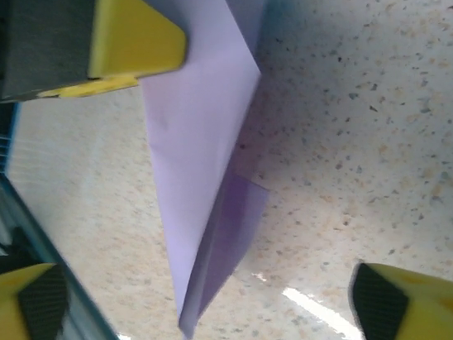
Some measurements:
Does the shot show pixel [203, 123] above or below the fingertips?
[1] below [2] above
2
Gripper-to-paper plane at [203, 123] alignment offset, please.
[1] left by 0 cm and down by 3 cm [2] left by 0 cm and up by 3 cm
2
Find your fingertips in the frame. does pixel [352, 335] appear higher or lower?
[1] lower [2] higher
1
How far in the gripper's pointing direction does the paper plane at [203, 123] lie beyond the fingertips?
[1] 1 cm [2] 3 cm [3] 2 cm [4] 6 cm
4
